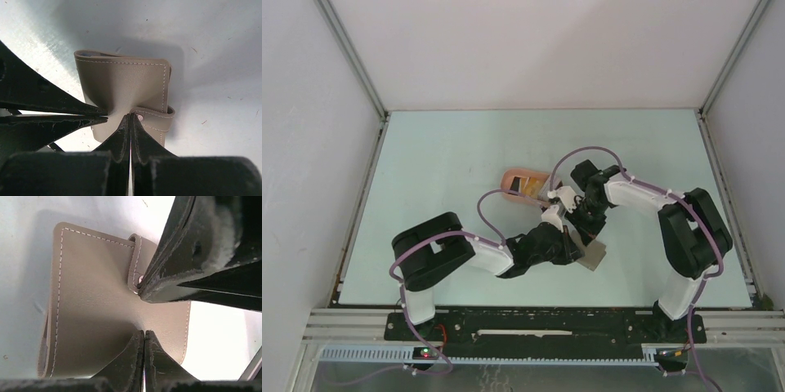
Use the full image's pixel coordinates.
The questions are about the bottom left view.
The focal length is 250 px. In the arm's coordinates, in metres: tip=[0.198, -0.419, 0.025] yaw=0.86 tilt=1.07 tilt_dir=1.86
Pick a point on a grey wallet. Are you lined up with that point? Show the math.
Grey wallet: pixel (92, 306)
Where the gripper would land if lowered vertically: (125, 333)
Error right in the image ≈ -0.034 m
Error up in the image ≈ 0.020 m
Image right, in the arm's axes = (cos(yaw), sin(yaw)) = (cos(0.86), sin(0.86)) = (0.652, 0.758)
Image up, in the arm's axes = (-sin(yaw), cos(yaw)) = (-0.758, 0.652)
Move = error right · image right + error up · image up = -0.034 · (0.652, 0.758) + 0.020 · (-0.758, 0.652) = (-0.037, -0.013) m
Target = tip + move = (0.198, -0.419) + (-0.037, -0.013) = (0.161, -0.432) m
Distance to move = √((-0.037)² + (-0.013)²) = 0.039 m
Lined up (within 0.02 m)? 0.039 ≥ 0.02, so no
